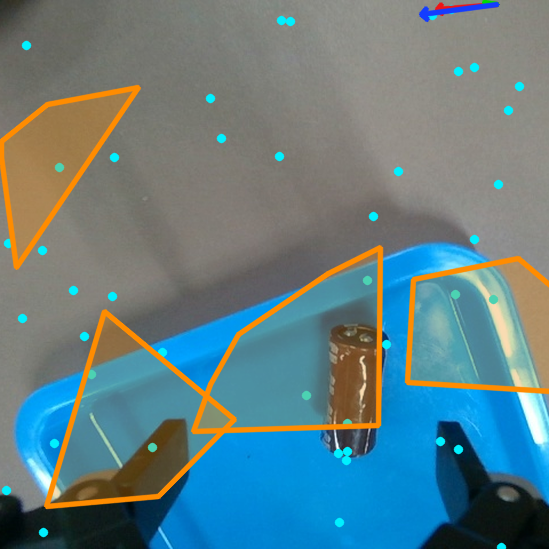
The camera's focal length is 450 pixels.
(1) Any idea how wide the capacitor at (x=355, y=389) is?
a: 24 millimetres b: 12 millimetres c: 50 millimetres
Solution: a
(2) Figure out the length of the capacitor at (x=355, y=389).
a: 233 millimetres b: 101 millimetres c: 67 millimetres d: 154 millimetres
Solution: c
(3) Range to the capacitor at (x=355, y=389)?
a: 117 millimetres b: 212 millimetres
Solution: b
